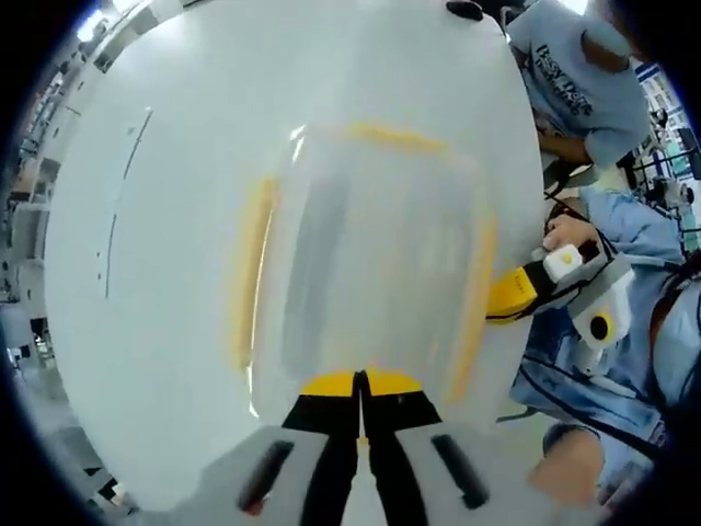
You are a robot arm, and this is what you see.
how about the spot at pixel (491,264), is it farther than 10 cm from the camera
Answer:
Yes
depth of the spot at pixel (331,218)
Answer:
20.0 cm
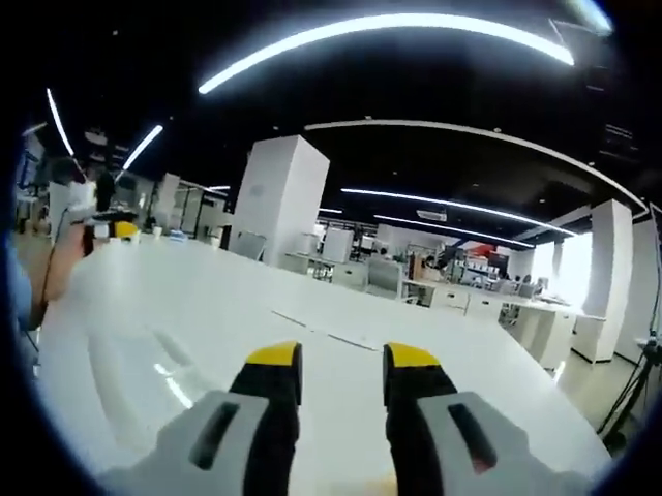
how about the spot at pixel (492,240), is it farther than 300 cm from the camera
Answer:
Yes
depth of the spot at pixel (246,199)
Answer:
334.0 cm
